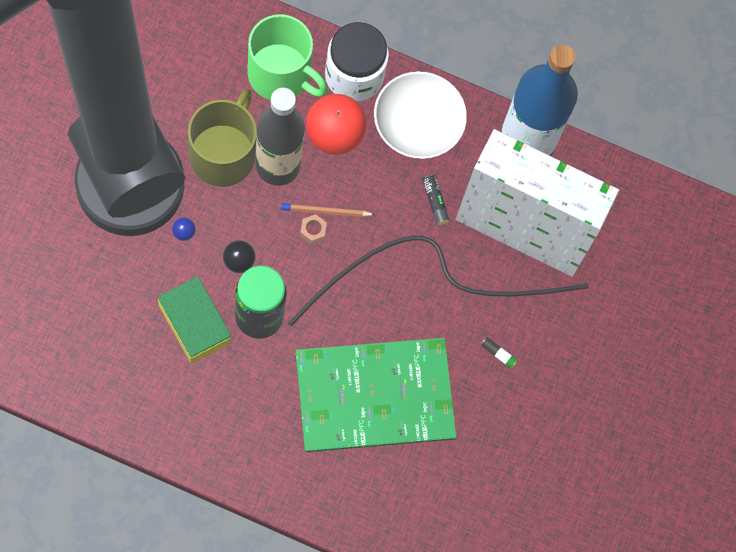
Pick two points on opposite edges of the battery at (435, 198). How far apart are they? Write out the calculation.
Actual size ≈ 6.7 cm
Edge pixels: (428, 176), (443, 223)
Size in the image = √((443 − 428)² + (223 − 176)²) = 49 px
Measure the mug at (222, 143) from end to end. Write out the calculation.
Actual size ≈ 11.5 cm
Edge pixels: (222, 100), (222, 186)
Size in the image = 186 − 100 = 86 px
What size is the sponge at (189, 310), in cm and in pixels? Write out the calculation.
Actual size ≈ 9.6 cm
Edge pixels: (176, 287), (212, 352)
Size in the image = √((212 − 176)² + (352 − 287)²) = 74 px
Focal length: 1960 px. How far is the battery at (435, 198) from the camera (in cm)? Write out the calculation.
Depth = focal length × actual size / size in the image = 1960 × 6.7 / 49 = 268.0 cm
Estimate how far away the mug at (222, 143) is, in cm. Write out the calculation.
Depth = focal length × actual size / size in the image = 1960 × 11.5 / 86 = 262.1 cm
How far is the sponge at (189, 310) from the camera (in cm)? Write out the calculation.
Depth = focal length × actual size / size in the image = 1960 × 9.6 / 74 = 254.3 cm
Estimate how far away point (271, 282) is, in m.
2.41
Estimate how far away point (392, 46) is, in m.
3.58
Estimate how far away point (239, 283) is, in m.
2.41
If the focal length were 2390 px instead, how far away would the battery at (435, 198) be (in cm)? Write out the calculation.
Depth = focal length × actual size / size in the image = 2390 × 6.7 / 49 = 326.8 cm
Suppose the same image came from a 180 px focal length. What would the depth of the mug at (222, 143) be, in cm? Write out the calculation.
Depth = focal length × actual size / size in the image = 180 × 11.5 / 86 = 24.1 cm
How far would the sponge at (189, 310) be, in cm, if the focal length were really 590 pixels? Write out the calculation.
Depth = focal length × actual size / size in the image = 590 × 9.6 / 74 = 76.5 cm
